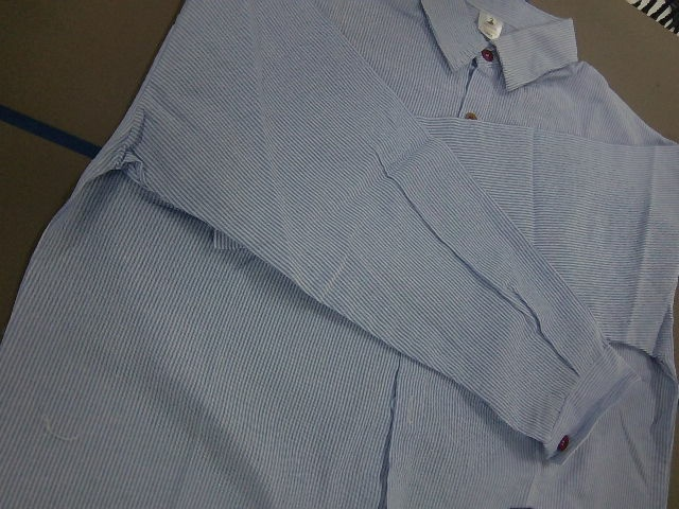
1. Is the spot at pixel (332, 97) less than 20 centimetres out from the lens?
no
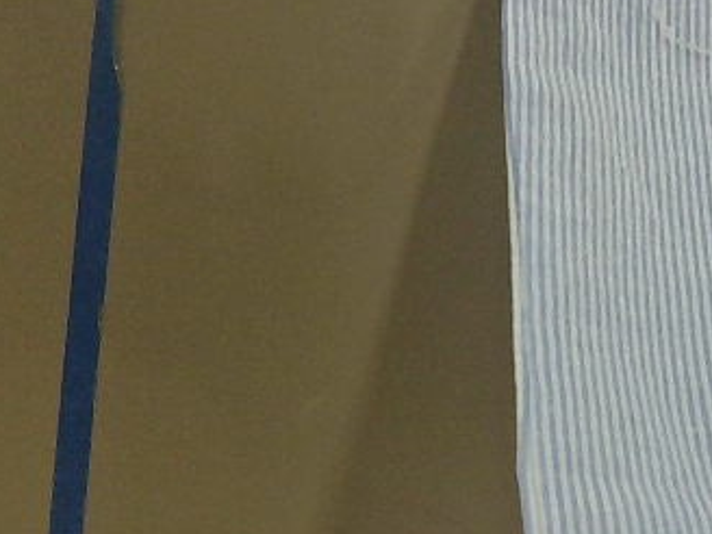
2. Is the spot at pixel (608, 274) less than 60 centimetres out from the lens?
yes
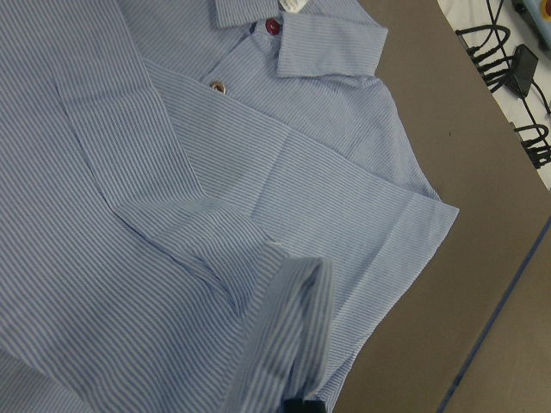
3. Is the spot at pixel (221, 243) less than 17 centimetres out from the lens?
no
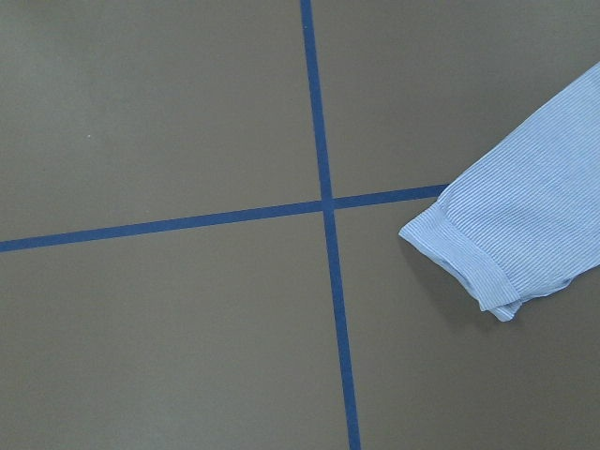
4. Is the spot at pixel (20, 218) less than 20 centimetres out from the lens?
no
